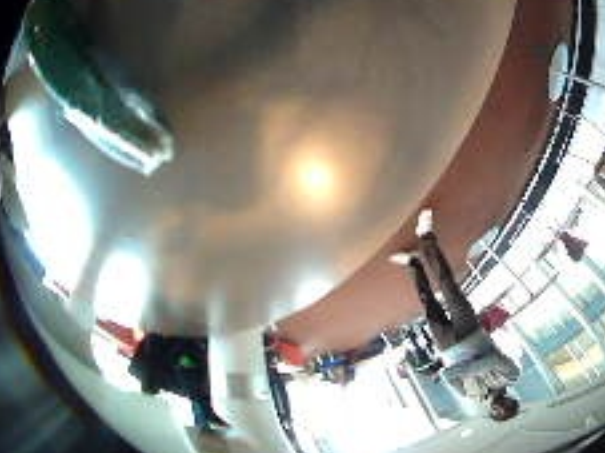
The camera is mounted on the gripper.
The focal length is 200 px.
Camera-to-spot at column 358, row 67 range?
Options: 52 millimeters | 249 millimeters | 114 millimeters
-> 52 millimeters
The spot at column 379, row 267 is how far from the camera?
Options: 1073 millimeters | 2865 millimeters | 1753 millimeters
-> 1753 millimeters
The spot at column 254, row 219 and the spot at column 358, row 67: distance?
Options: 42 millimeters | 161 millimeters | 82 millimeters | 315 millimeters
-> 82 millimeters
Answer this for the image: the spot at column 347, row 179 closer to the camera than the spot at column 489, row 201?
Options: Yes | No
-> Yes
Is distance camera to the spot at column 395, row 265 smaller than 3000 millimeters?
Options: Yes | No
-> Yes
